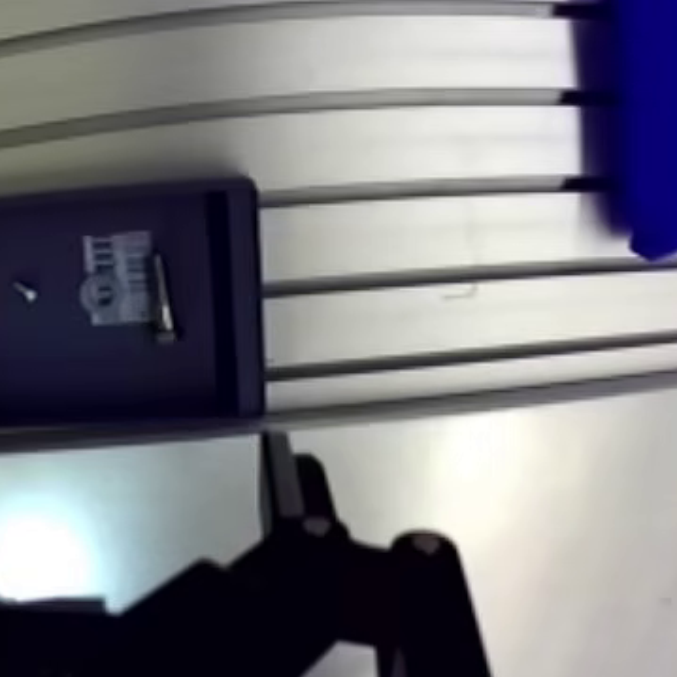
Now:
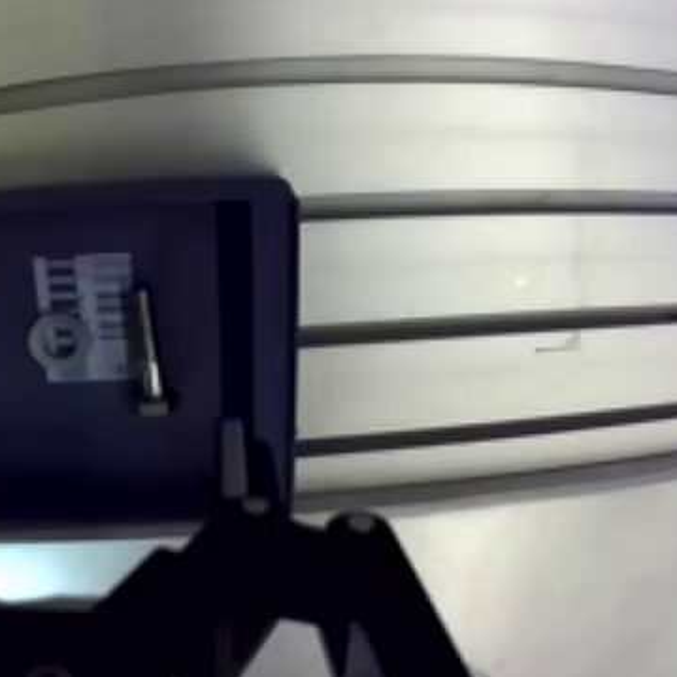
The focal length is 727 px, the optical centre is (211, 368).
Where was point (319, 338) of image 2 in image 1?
[283, 290]
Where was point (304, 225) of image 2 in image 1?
[265, 211]
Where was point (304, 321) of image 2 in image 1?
[267, 280]
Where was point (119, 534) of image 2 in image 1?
[139, 438]
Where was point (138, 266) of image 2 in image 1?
[154, 239]
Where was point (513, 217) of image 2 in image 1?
[417, 200]
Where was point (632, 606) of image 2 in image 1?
[558, 516]
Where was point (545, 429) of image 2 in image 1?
[461, 360]
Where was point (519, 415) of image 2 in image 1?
[437, 348]
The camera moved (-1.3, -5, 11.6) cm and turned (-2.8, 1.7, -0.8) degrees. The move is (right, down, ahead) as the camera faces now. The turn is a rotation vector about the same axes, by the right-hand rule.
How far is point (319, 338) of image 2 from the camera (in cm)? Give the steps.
Match in image 1: (283, 290)
Lens distortion: small
Corrected for the turn = (283, 290) rotated by (2.8, -1.7, 0.8) degrees = (263, 255)
Disparity in y = 255 - 338 = -83 px
Pixels from centre = 255 - 368 = -113 px
Depth = (focal length × move down - pixels from centre × move ahead) / disparity = (727 × (-5) - (-113) × 11.6) / (-83) = (-3635 - (-1310.8)) / (-83) = -2324.2 / (-83) = 28.0 cm
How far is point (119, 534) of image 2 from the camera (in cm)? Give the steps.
Match in image 1: (139, 438)
Lens distortion: small
Corrected for the turn = (139, 438) rotated by (2.8, -1.7, 0.8) degrees = (117, 401)
Disparity in y = 401 - 534 = -133 px
Pixels from centre = 401 - 368 = 33 px
Depth = (focal length × move down - pixels from centre × move ahead) / disparity = (727 × (-5) - 33 × 11.6) / (-133) = (-3635 - 382.8) / (-133) = -4017.8 / (-133) = 30.2 cm
